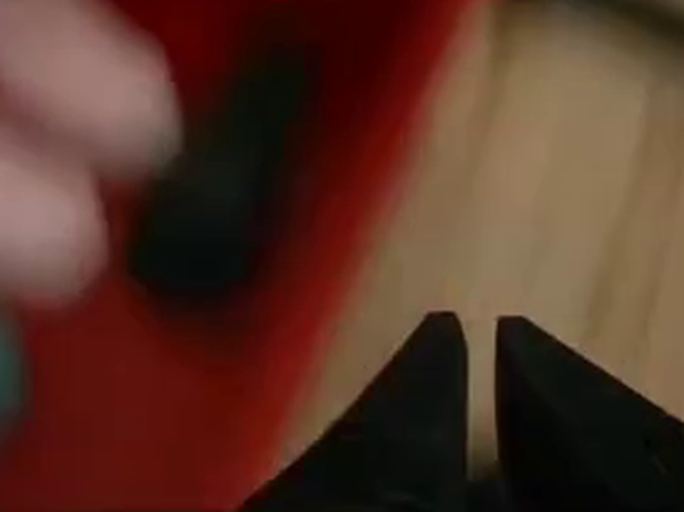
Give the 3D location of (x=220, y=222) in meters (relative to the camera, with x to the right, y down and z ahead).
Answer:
(-0.084, -0.024, 0.569)

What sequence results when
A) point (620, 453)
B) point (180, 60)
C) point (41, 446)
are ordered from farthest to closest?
point (180, 60) > point (41, 446) > point (620, 453)

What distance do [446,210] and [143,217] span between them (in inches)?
9.45

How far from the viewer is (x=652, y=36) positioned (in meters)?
0.79

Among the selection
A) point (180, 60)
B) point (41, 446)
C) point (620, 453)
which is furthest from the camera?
point (180, 60)

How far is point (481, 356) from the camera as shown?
23.78 inches

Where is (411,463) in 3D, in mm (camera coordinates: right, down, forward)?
(6, 17, 65)

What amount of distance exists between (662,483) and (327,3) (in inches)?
20.94

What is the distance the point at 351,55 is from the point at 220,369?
0.785 ft

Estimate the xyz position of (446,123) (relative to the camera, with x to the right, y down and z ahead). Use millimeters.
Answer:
(93, -118, 704)

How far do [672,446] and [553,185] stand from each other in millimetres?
648

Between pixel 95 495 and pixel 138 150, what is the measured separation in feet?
0.78

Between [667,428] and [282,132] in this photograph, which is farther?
[282,132]

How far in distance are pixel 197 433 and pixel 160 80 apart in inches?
10.67

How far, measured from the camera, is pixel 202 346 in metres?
0.56

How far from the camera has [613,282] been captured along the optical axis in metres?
0.65

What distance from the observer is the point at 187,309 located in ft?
1.86

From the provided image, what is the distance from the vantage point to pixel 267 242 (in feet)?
1.85

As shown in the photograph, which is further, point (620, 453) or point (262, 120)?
point (262, 120)

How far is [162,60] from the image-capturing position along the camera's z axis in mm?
642

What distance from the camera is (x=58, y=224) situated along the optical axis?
557mm

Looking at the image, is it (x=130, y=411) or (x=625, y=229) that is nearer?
(x=130, y=411)

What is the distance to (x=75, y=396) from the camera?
1.774 ft
